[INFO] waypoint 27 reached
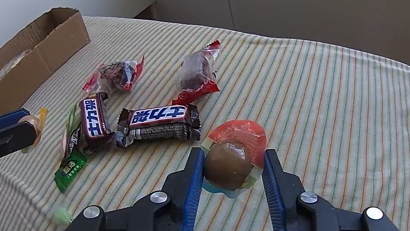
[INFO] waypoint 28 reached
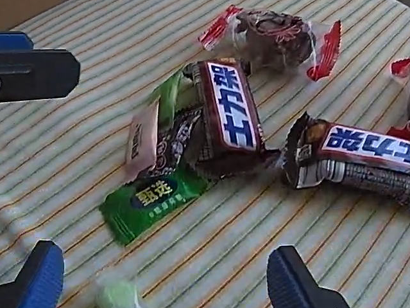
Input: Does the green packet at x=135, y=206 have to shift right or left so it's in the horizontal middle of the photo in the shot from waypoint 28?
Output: right
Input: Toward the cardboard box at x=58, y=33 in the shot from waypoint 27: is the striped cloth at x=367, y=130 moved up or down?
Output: up
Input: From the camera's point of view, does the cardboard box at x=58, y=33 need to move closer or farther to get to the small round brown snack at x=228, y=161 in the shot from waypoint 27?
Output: closer
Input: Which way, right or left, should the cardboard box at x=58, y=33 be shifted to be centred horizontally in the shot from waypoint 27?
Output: right
